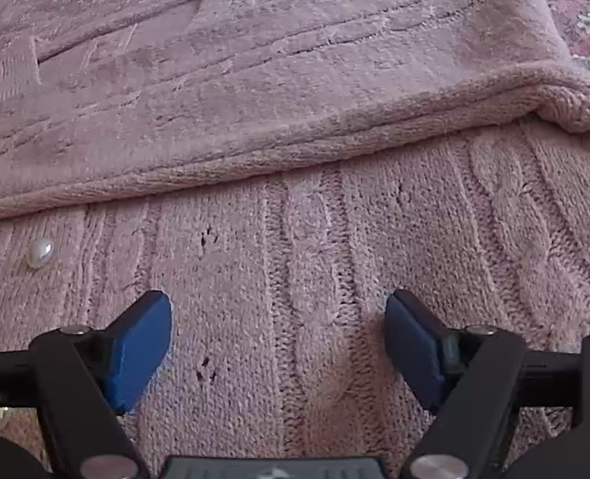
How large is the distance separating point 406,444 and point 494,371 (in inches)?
2.52

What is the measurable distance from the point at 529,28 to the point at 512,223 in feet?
0.31

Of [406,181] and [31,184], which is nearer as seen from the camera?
[406,181]

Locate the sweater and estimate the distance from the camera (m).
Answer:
(352, 228), 0.188 m

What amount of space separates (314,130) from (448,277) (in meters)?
0.08

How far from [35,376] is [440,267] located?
0.402 ft

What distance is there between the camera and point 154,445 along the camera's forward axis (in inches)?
6.02

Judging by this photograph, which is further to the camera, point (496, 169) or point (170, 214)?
point (170, 214)

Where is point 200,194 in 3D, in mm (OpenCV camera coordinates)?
(-38, -18, 222)

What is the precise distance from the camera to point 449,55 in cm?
23.3

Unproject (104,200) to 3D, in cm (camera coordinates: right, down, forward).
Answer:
(-8.2, -1.6, 23.1)

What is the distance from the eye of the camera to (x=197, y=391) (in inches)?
6.37

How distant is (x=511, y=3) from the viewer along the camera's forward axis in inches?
8.92

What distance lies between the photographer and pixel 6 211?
0.24 meters

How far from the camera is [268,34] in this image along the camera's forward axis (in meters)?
0.28

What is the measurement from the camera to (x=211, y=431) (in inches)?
6.00

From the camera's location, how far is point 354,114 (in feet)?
0.68

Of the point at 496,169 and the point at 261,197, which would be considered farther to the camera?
the point at 261,197
